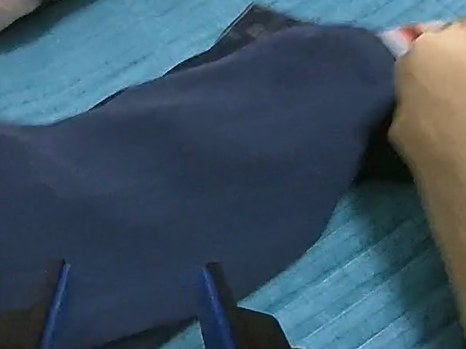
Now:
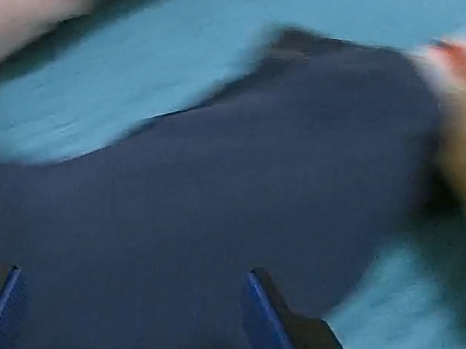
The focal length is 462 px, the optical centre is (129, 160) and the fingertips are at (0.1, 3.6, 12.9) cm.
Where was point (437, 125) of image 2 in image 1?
[388, 98]
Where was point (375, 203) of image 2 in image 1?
[329, 175]
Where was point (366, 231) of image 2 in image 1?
[320, 203]
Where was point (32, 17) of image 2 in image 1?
out of view
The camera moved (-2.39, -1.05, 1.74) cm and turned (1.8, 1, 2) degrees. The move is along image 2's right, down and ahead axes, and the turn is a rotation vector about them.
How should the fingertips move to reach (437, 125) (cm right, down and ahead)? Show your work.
Match in image 1: (388, 98)
Lens distortion: too large to triangulate
Depth ≈ 17.7 cm
Right of the camera ≈ 14.1 cm
Down from the camera ≈ -1.6 cm
From the fingertips = (right, down, depth) - fingertips = (14.1, -1.6, 17.7) - (0.1, 3.6, 12.9) = (14.0, -5.2, 4.8) cm
If I closed now, would that point be between the fingertips? no
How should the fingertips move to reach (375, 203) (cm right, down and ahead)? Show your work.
Match in image 1: (329, 175)
Lens distortion: too large to triangulate
Depth ≈ 18.9 cm
Right of the camera ≈ 11.3 cm
Down from the camera ≈ 2.0 cm
From the fingertips = (right, down, depth) - fingertips = (11.3, 2.0, 18.9) - (0.1, 3.6, 12.9) = (11.2, -1.6, 6.0) cm
If I closed now, would that point be between the fingertips? no
